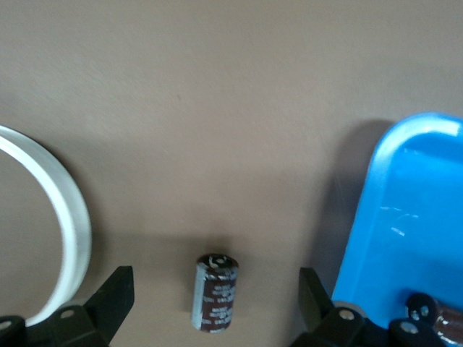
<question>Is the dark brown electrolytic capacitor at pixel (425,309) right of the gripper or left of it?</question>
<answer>right</answer>
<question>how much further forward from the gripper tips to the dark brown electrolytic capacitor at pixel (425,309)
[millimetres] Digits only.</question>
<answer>37</answer>
